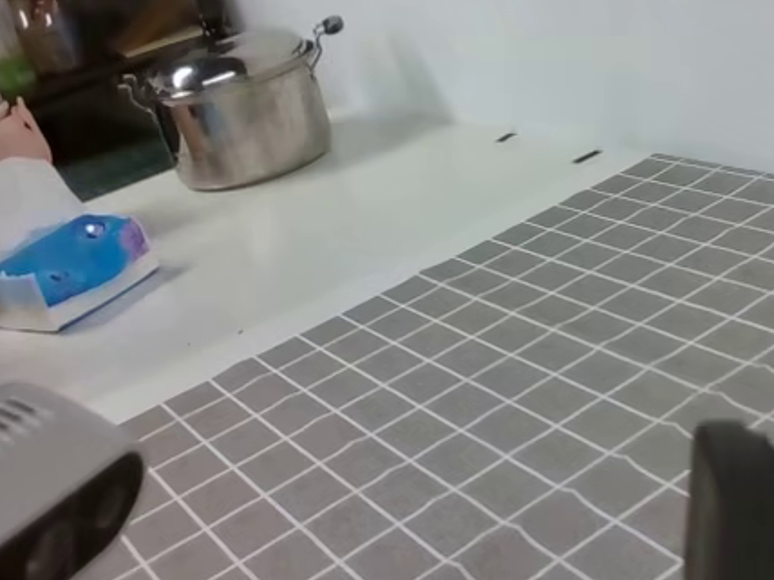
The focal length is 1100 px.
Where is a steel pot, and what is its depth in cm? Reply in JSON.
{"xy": [237, 103], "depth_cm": 124.7}
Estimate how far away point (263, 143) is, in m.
1.269
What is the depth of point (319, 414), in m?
0.725
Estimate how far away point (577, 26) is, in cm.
107.1
